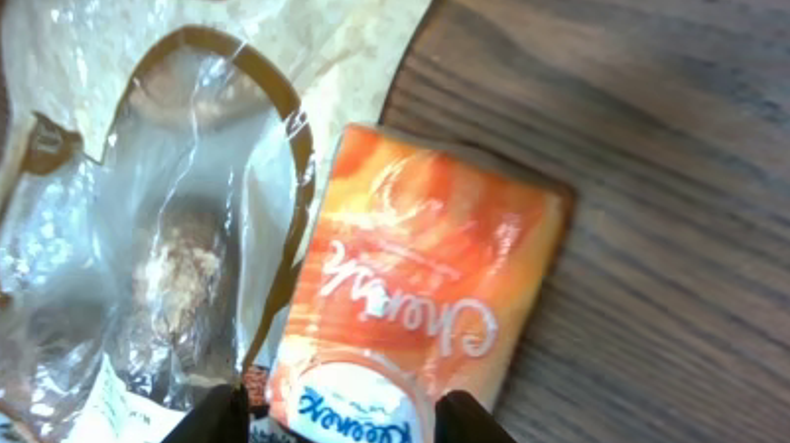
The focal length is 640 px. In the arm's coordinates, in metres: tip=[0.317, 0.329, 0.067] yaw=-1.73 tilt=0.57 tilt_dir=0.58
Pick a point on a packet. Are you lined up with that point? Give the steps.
Packet: pixel (438, 231)
Spot straight below the gripper: (436, 341)
Error right in the picture ≈ -0.001 m
Error up in the picture ≈ 0.024 m
Picture right, in the arm's axes = (cos(yaw), sin(yaw)) = (cos(-1.73), sin(-1.73)) = (-0.159, -0.987)
Picture up, in the arm's axes = (-sin(yaw), cos(yaw)) = (0.987, -0.159)
Move = error right × picture right + error up × picture up = -0.001 × (-0.159, -0.987) + 0.024 × (0.987, -0.159) = (0.024, -0.003) m
New position = tip + move = (0.317, 0.329) + (0.024, -0.003) = (0.341, 0.326) m
Distance to move = √(0.024² + (-0.003)²) = 0.024 m
Lined up (within 0.02 m)? 0.024 ≥ 0.02, so no
